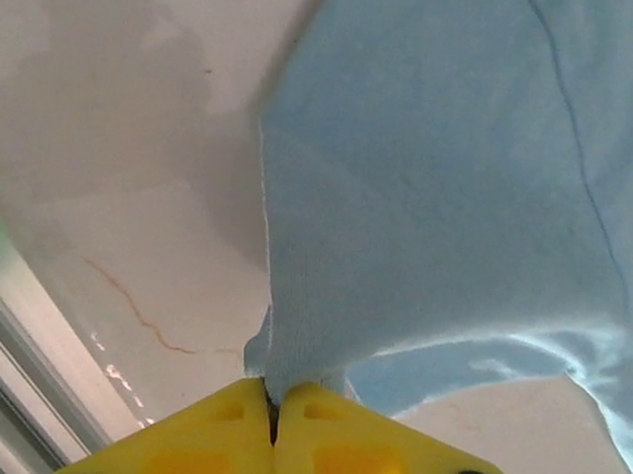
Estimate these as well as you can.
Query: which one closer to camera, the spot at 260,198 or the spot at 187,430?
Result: It looks like the spot at 187,430 is nearer.
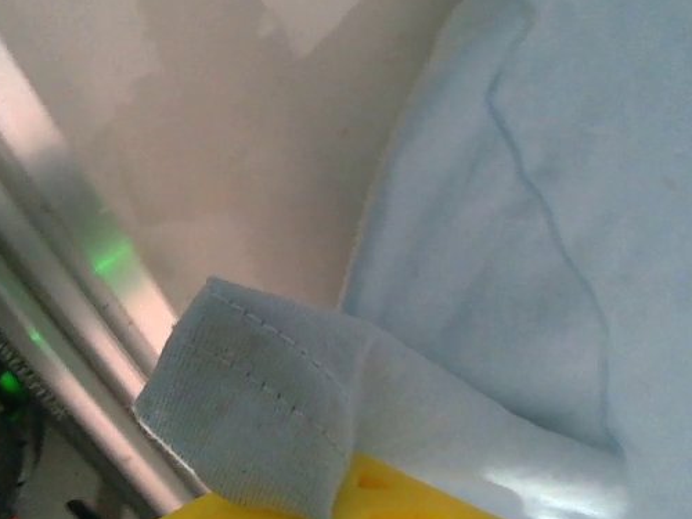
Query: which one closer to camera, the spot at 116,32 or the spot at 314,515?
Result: It looks like the spot at 314,515 is nearer.
